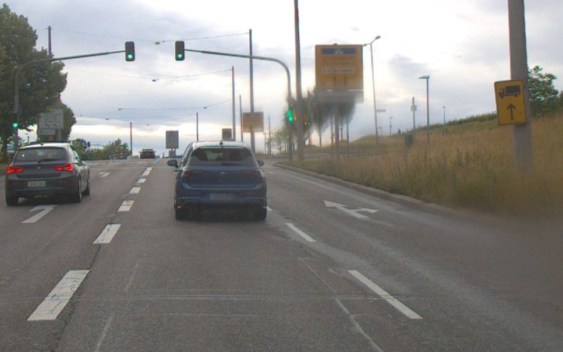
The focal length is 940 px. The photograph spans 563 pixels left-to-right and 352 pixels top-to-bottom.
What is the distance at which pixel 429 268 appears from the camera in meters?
11.4

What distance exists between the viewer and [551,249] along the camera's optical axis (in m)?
13.2

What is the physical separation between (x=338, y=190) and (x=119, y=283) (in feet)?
56.3

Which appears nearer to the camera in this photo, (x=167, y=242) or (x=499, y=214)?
(x=167, y=242)

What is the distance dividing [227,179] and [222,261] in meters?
5.09

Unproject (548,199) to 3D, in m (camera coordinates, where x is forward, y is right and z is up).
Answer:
(15.50, 4.34, -0.36)

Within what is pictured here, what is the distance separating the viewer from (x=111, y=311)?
8.38 m

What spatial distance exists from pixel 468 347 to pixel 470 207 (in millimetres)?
11477

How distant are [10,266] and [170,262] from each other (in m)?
1.98

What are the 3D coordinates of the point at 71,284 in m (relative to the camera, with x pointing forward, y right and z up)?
(10.08, -2.26, -1.10)

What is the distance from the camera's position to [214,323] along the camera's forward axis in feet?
25.8

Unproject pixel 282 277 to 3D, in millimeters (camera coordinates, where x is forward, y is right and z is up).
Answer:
(10603, 9, -1075)

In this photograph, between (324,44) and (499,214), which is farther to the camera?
(324,44)

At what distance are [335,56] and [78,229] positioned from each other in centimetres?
2419

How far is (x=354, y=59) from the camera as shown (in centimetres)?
3930

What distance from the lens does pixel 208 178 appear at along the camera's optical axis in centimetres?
1681

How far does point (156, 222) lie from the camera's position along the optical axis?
57.0 feet

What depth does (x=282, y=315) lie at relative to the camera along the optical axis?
831cm

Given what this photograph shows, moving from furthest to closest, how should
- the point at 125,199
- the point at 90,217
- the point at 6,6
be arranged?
the point at 6,6
the point at 125,199
the point at 90,217

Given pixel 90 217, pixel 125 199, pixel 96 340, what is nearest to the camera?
pixel 96 340

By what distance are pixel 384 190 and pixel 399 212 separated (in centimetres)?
511

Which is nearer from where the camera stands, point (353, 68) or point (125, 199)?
point (125, 199)

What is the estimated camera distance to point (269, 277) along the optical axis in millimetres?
10736
